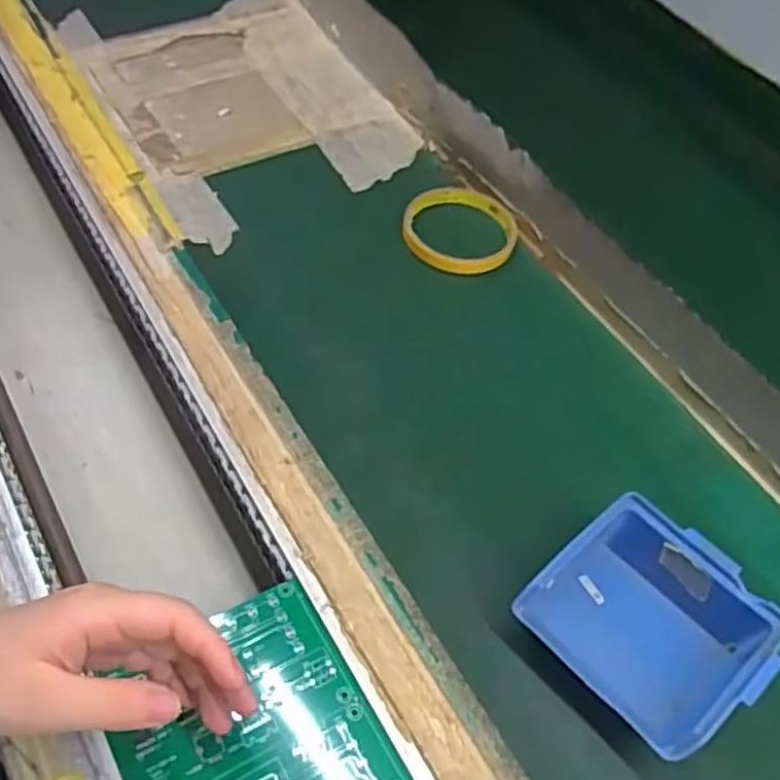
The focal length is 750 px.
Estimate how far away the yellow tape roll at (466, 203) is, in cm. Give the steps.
Endpoints: (401, 231), (518, 231)
Actual size ≈ 8.9 cm
Size in the image = 518 - 401 = 117 px
Depth = focal length · actual size / size in the image = 750 · 8.9 / 117 = 57.1 cm
